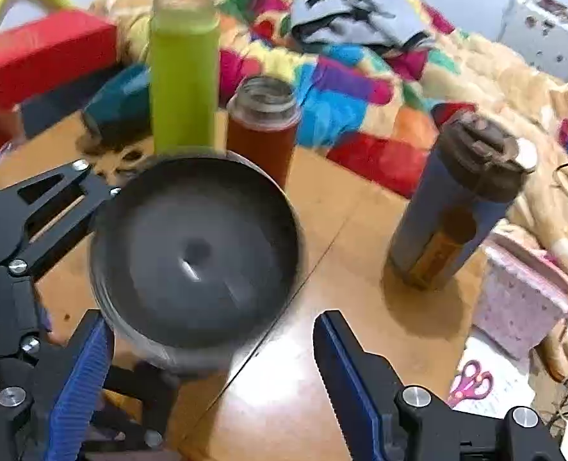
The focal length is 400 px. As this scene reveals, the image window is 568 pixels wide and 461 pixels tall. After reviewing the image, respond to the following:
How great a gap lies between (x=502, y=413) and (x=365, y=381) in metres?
0.538

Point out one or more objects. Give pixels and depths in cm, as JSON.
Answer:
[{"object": "green bottle", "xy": [184, 71], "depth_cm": 30.4}, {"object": "brown lid", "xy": [477, 157], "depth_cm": 25.7}, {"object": "red box", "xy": [38, 54], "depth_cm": 52.9}, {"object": "red flask", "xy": [262, 128], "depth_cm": 29.6}, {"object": "table", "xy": [314, 410], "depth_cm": 27.3}, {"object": "pink box", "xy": [520, 296], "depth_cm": 47.8}]

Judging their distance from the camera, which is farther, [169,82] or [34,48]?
[34,48]

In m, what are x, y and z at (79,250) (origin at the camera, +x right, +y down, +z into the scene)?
(-0.181, 0.018, 0.319)

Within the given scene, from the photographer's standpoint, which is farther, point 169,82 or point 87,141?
point 87,141

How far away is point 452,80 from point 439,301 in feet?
1.865

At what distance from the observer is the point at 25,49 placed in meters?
0.521

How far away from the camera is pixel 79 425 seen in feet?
0.240

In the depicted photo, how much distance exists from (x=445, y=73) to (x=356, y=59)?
0.667 ft

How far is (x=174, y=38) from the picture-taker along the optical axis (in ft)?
0.920

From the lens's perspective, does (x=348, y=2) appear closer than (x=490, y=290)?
No

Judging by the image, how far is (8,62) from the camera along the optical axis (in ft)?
1.598

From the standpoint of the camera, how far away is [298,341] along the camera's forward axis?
306mm

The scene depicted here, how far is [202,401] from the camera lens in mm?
261

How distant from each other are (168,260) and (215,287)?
0.76 inches

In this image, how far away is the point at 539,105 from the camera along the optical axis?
0.807 meters

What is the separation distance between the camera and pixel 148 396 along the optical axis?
0.147m

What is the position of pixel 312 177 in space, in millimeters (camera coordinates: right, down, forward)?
(32, -57, 433)
